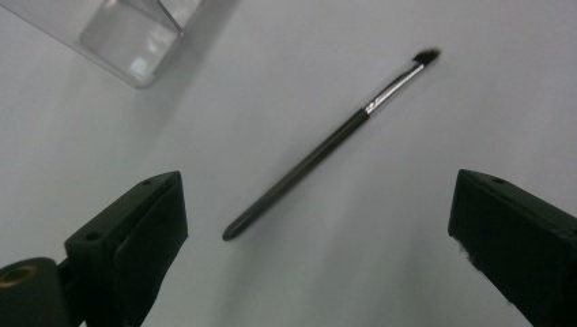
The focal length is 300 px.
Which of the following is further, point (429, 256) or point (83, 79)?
point (83, 79)

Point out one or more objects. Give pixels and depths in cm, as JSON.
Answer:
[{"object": "brush", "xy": [327, 146], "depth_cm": 16.4}]

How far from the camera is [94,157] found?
6.83 inches

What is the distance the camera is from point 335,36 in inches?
6.78

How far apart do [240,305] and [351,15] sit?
0.577 feet

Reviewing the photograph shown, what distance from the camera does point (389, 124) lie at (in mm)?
164

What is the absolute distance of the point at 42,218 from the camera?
171 millimetres

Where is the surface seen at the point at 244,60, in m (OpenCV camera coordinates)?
(-0.027, -0.061, 0.174)

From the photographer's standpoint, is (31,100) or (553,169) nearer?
(553,169)

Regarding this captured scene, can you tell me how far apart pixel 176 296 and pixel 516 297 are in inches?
6.02

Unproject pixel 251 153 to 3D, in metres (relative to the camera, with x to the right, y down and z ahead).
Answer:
(-0.022, -0.006, 0.167)

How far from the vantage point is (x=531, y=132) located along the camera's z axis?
159mm

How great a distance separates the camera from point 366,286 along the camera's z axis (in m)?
0.155

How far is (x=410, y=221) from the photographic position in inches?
6.20

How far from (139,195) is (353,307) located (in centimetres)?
12.6

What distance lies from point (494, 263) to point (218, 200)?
0.129 meters

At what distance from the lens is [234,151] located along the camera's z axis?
0.168m
